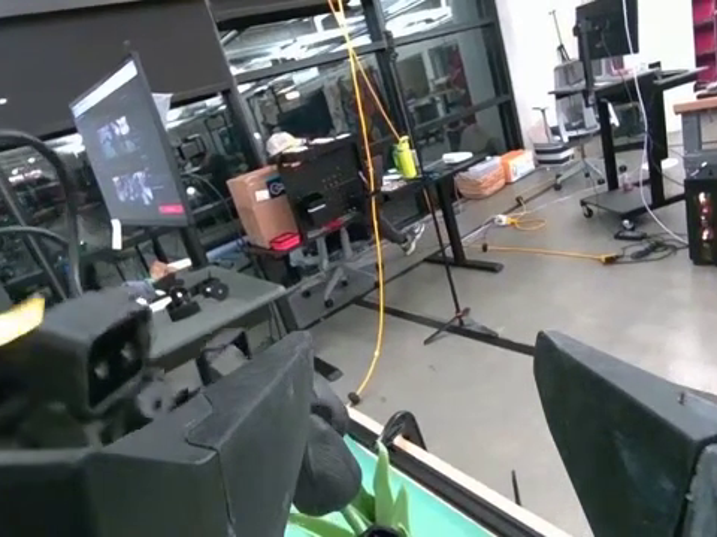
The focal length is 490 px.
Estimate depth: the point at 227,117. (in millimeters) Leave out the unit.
3833
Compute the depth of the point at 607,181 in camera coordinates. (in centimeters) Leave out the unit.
377.1
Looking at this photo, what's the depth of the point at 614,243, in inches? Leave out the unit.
120.4
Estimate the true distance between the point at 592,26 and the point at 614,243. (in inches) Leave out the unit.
54.9
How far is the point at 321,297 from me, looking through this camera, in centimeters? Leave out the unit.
363.7
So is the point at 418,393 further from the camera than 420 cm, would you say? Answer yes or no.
No.
